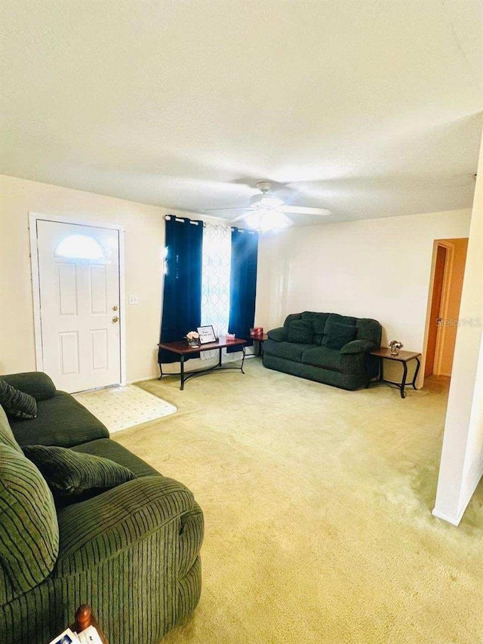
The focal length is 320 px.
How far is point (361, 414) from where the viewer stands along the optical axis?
354 centimetres

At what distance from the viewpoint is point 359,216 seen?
4566mm

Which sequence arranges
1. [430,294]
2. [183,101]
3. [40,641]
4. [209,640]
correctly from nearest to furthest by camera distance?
[40,641] → [209,640] → [183,101] → [430,294]

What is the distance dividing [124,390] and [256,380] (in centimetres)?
182

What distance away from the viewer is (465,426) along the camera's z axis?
1920 mm

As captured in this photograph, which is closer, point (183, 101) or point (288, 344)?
point (183, 101)

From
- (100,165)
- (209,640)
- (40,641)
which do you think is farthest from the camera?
(100,165)

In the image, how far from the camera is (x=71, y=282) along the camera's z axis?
374 cm

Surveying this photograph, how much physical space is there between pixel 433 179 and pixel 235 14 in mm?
2429

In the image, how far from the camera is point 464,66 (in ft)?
4.55

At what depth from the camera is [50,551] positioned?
96cm

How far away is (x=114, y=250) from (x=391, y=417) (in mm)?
3813

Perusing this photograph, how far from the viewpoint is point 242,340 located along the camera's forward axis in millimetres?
5180

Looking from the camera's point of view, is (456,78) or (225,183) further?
(225,183)

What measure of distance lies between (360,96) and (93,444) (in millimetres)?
2434

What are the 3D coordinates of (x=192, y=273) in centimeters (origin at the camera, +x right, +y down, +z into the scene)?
(-72, -72, 478)

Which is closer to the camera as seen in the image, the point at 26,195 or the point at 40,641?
the point at 40,641

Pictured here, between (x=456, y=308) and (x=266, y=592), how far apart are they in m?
5.23

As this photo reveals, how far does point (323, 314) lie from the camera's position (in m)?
5.24

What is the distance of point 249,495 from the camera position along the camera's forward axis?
2.20m

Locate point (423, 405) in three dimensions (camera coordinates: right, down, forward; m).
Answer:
(2.19, 1.01, 3.87)

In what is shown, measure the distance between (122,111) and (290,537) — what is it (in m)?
2.63

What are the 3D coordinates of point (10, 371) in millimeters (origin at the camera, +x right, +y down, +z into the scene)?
(-2459, 521, 3414)
